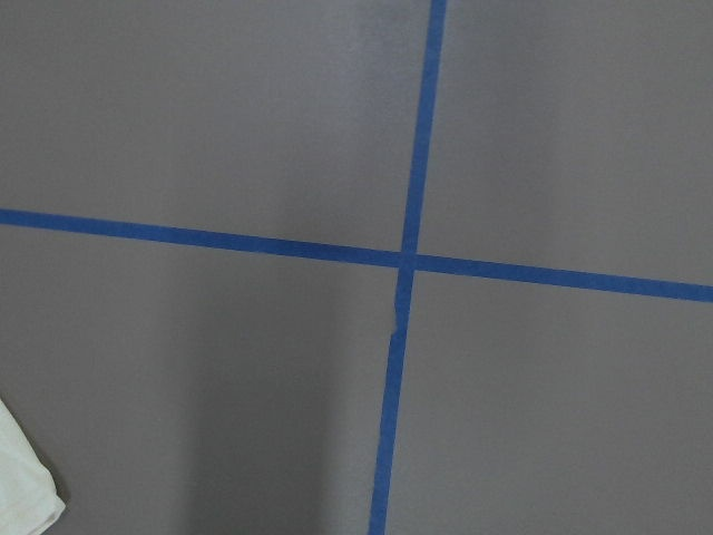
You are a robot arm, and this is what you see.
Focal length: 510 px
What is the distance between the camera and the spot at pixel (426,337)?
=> 31.6 centimeters
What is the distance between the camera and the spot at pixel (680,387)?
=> 30.8 centimeters
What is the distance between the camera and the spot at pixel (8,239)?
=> 33.1 centimeters
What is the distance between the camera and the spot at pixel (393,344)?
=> 31.7 centimeters
